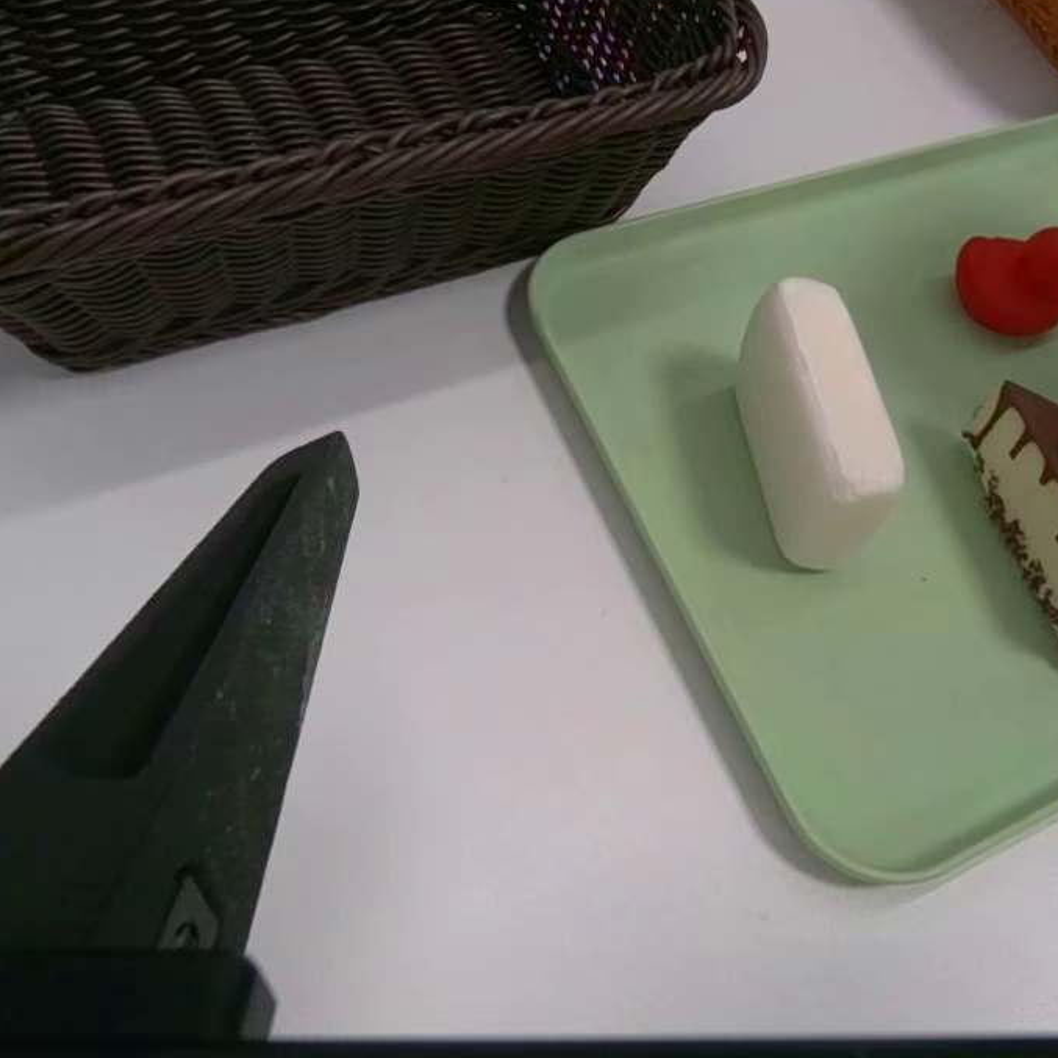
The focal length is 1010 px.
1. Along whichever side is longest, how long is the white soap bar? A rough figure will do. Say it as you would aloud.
ninety-two millimetres
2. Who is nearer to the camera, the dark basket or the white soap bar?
the white soap bar
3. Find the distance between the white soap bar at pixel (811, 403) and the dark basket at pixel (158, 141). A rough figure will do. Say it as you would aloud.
two hundred eighty-eight millimetres
